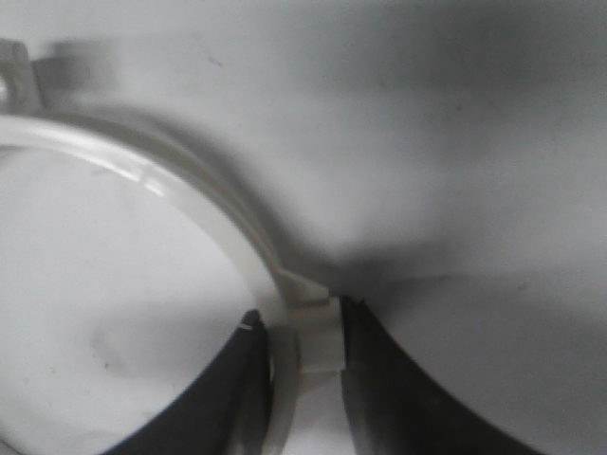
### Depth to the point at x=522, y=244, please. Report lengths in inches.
5 inches.

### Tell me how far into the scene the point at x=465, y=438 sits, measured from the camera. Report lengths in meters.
Roughly 0.06 meters from the viewpoint.

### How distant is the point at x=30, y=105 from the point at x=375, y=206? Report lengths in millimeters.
They're about 88 millimeters apart.

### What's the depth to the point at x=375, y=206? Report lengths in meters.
Estimated at 0.12 meters.

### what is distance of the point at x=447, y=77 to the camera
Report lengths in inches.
The depth is 5 inches.

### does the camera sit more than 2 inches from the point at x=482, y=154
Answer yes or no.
yes

